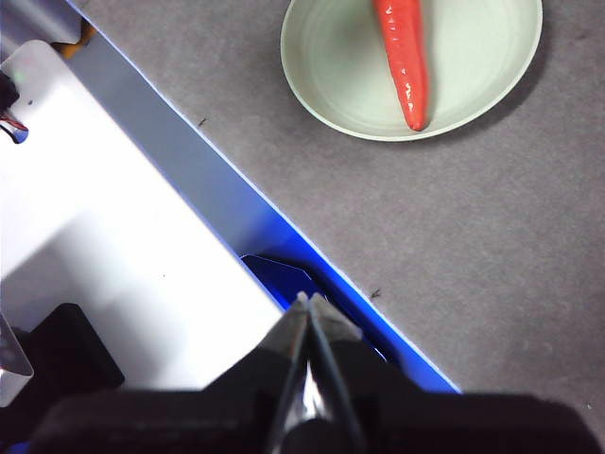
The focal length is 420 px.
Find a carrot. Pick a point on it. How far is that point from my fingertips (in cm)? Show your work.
Where the fingertips would meet: at (309, 307), depth ≈ 13.4 cm
Carrot: at (400, 16), depth ≈ 32.8 cm
Ahead = object depth - fingertip depth = 32.8 - 13.4 = 19.4 cm
Right of the fingertips ≈ 6.9 cm
Down from the fingertips ≈ -18.6 cm
Straight-line distance = √(ahead² + right² + down²) = √(19.4² + 6.9² + (-18.6)²) = 27.7 cm
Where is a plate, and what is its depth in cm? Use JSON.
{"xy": [482, 42], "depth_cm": 33.6}
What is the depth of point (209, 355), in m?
0.34
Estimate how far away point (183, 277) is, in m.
0.36
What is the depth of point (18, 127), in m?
0.44
